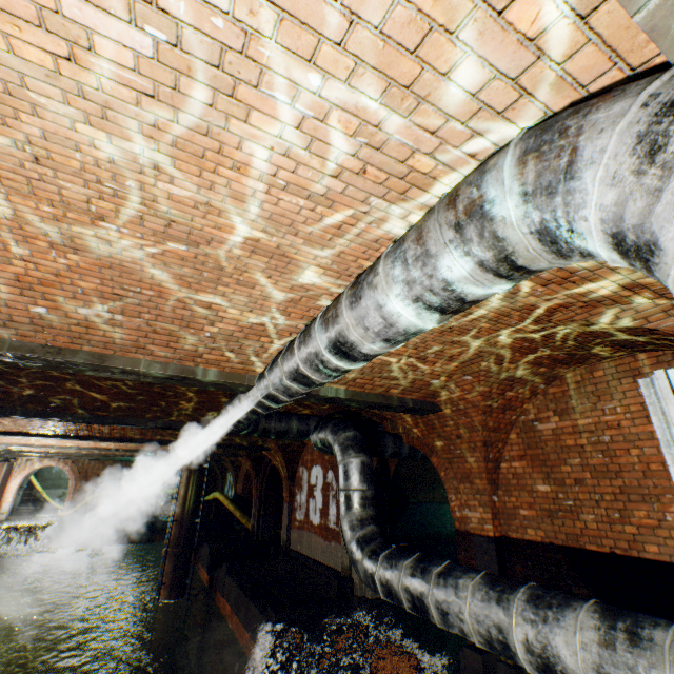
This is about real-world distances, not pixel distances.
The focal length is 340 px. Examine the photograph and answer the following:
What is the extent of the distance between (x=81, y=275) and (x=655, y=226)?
12.2 ft

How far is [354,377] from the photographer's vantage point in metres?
5.00

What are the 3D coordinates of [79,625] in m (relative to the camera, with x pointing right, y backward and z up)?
(-15.23, -19.94, -17.04)

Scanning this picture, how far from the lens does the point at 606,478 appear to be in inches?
182

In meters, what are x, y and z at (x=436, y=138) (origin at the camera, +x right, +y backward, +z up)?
(0.47, -1.60, 0.94)

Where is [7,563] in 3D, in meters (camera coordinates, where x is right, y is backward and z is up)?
(-21.07, -21.58, -14.53)

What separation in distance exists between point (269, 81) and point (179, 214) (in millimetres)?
1234

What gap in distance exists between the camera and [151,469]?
28.5m

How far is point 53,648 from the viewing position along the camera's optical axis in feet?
59.7

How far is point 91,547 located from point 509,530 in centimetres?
2917

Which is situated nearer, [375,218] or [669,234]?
[669,234]

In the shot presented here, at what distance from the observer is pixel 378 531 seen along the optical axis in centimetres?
514

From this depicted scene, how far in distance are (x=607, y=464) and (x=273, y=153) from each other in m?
5.66

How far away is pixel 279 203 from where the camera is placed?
219cm

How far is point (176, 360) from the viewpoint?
4191mm

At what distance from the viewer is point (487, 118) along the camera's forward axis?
1462mm

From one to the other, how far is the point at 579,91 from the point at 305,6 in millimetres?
1064

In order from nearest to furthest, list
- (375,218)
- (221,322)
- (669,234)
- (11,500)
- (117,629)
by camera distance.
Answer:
(669,234), (375,218), (221,322), (117,629), (11,500)

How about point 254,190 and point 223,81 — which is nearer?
point 223,81

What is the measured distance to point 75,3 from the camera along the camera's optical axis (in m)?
1.20

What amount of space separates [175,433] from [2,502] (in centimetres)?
2260

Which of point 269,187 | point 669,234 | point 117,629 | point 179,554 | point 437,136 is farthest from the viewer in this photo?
point 117,629

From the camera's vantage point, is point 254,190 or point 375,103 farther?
point 254,190
